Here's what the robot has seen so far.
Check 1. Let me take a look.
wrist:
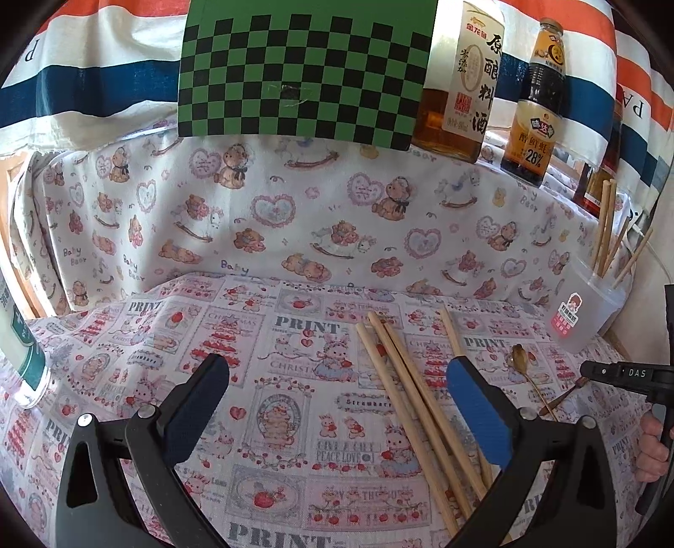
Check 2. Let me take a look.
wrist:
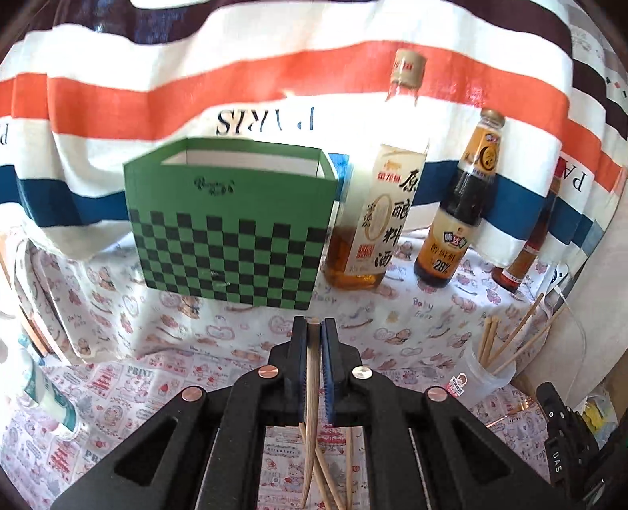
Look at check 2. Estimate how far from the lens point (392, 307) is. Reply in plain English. From the lens, point (392, 307) is about 27.4 cm away.
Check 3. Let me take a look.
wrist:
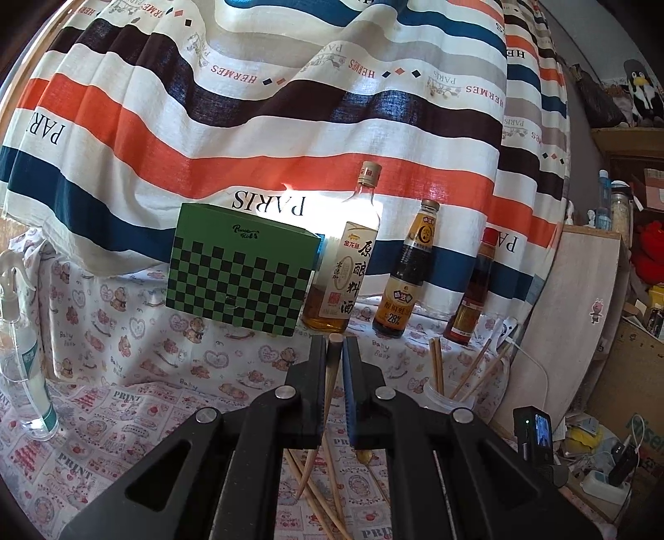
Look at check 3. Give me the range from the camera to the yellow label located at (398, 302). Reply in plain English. The camera sees the yellow label located at (398, 302) at a depth of 41.8 cm.
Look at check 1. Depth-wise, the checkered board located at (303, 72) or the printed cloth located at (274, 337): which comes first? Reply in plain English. For the checkered board located at (303, 72) versus the printed cloth located at (274, 337), closer to the camera is the checkered board.
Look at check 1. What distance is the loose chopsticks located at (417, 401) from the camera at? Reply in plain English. In camera coordinates, the loose chopsticks located at (417, 401) have a depth of 16.2 cm.
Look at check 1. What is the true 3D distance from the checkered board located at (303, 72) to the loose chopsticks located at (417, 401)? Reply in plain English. From the checkered board located at (303, 72) to the loose chopsticks located at (417, 401) it is 23.6 cm.
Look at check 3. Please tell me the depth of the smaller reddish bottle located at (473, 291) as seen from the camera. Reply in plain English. The camera is separated from the smaller reddish bottle located at (473, 291) by 47.3 cm.
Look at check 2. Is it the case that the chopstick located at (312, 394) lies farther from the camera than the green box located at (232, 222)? no
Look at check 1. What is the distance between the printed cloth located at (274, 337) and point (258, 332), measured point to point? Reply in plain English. The printed cloth located at (274, 337) and point (258, 332) are 1.4 cm apart.
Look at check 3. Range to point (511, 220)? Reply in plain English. The image puts point (511, 220) at a depth of 43.7 cm.
